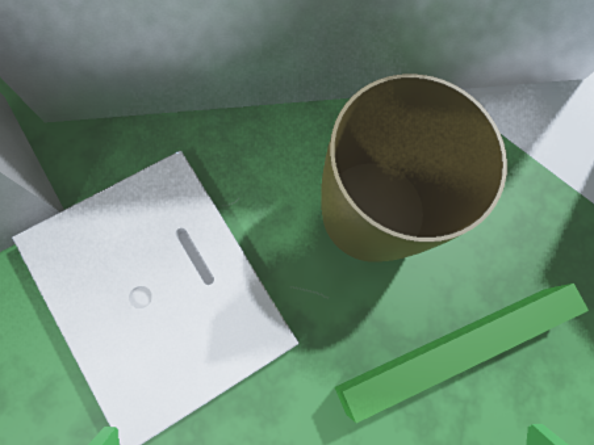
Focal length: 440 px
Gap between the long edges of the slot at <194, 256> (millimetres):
4
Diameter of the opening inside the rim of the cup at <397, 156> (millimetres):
50
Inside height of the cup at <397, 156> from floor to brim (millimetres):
54
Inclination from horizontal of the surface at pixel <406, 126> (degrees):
85
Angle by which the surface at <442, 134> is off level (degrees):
86
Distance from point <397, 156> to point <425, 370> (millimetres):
84
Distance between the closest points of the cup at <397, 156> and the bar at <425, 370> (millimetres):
33
